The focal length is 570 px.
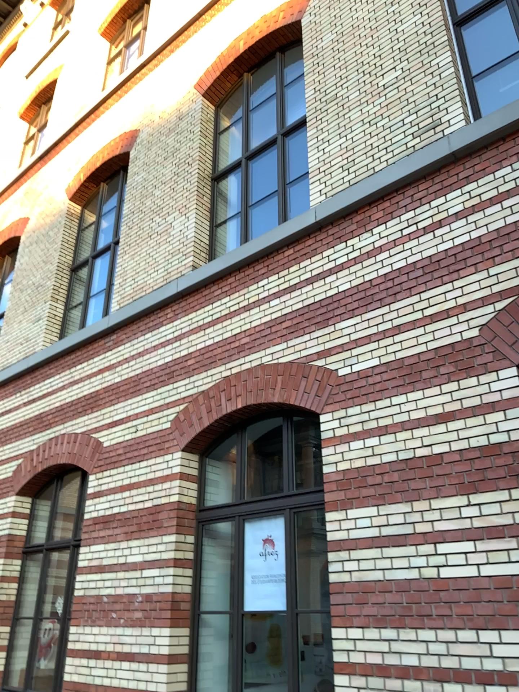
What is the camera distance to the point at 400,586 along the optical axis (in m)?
3.76

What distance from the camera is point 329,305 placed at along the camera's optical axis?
195 inches

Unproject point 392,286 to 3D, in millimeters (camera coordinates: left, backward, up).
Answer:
(-1076, -4625, 421)

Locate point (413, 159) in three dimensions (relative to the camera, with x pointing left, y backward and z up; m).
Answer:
(-1.30, -4.83, 1.51)

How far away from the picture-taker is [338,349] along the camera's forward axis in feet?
15.6

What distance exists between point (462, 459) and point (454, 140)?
2.54m

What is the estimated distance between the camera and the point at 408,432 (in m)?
4.09

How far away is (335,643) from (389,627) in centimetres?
49

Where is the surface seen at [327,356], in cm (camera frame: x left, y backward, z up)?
(-57, -479, -15)

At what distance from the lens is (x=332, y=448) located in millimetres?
4492

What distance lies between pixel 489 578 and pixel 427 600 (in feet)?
1.40

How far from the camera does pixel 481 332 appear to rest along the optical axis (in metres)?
3.96

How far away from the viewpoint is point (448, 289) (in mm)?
4254

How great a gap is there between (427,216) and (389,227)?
334 millimetres

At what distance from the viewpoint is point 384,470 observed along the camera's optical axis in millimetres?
4109

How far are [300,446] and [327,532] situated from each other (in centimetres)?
89

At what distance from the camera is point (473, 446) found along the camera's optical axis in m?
3.74
